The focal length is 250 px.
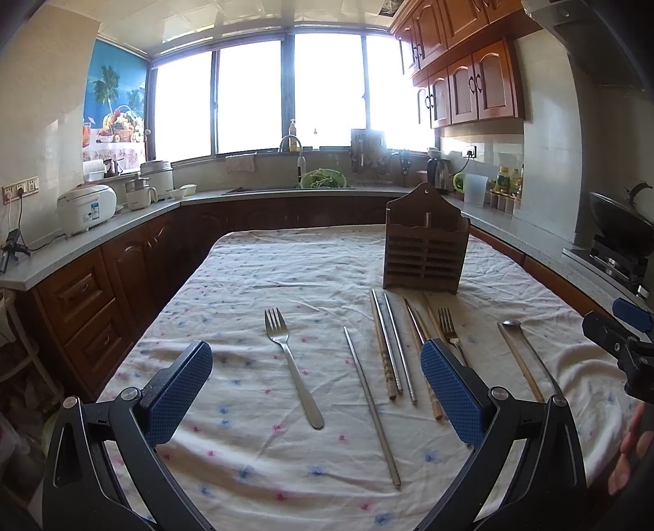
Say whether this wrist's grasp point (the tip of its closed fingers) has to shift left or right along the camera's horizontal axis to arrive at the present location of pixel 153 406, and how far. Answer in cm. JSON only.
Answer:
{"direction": "left", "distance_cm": 5.0}

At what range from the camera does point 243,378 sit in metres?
0.252

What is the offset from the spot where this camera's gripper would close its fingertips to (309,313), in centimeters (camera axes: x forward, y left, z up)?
(24.1, 0.8, -3.3)

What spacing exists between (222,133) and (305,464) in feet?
7.671

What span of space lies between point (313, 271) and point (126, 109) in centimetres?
223.8

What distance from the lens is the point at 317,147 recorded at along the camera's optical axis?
1.827m

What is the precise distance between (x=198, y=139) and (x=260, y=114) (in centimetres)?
61.1

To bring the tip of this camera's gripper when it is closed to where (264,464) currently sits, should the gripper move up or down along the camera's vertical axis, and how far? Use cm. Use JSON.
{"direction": "down", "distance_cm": 12.7}

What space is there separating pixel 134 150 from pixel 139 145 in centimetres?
9.5

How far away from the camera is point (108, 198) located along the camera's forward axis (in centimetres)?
94.4

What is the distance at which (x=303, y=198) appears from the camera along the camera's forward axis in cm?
139.2

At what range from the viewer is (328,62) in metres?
1.645

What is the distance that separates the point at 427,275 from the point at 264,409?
33.9 centimetres

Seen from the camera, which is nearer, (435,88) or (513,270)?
(513,270)

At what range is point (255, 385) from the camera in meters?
0.244

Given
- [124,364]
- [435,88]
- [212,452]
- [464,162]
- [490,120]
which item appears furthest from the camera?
[464,162]

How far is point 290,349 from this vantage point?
29.9cm

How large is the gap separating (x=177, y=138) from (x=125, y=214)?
116.2 centimetres

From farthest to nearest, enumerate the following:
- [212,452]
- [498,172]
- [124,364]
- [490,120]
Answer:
1. [498,172]
2. [490,120]
3. [124,364]
4. [212,452]

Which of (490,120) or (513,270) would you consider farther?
(490,120)

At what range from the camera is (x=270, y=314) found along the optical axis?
1.148 ft

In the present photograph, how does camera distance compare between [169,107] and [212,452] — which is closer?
[212,452]

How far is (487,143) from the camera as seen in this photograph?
4.030 feet

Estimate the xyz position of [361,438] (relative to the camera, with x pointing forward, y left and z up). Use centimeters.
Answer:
(18.3, -4.2, -15.0)

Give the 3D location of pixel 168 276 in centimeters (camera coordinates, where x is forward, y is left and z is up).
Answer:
(127.1, 83.5, -4.9)

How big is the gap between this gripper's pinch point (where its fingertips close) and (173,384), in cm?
7.7

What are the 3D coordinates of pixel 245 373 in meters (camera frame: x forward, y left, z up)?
(0.260, 0.077, -0.119)
